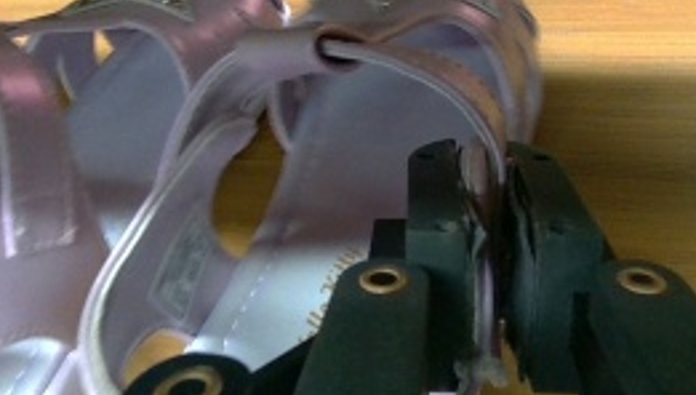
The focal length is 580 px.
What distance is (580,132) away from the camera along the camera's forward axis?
0.521 feet

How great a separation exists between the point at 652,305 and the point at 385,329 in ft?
0.098

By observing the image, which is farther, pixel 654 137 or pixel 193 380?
pixel 654 137

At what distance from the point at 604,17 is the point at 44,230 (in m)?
0.171

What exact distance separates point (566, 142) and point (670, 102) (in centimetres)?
3.3

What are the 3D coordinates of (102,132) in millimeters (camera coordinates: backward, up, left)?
(-185, 20, 73)

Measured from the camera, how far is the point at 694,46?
165 millimetres

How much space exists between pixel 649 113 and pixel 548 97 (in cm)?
3.0

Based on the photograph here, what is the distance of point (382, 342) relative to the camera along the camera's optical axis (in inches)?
2.48

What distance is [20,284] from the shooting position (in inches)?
3.83

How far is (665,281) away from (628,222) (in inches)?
3.11

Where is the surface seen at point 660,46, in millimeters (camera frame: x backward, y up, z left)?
(-168, 47, -98)

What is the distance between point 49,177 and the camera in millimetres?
99

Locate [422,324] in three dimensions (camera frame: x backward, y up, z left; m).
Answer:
(-0.065, -0.014, -0.008)

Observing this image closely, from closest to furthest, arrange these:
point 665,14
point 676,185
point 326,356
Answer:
point 326,356, point 676,185, point 665,14

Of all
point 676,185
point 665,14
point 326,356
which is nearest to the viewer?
point 326,356

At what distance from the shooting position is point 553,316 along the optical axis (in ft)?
0.248

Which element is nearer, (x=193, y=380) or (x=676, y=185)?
(x=193, y=380)

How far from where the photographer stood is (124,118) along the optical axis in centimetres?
18.5

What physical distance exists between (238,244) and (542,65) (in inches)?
4.24

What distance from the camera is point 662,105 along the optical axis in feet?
0.511

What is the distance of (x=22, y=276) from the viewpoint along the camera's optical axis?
0.097m
